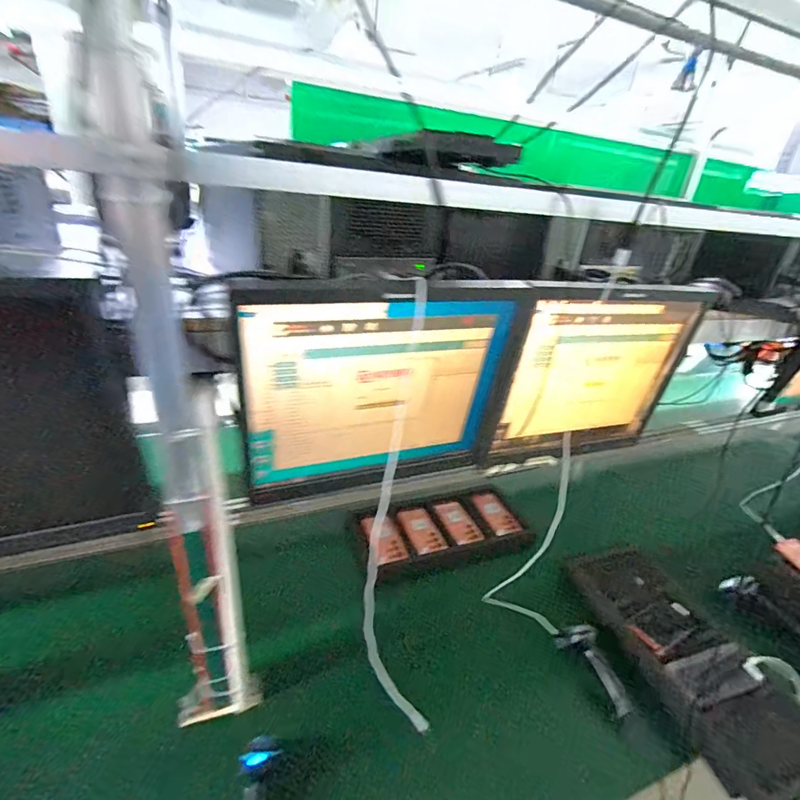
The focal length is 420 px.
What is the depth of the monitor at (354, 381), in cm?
56.7
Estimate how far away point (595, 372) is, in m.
0.671
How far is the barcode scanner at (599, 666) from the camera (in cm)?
87.0
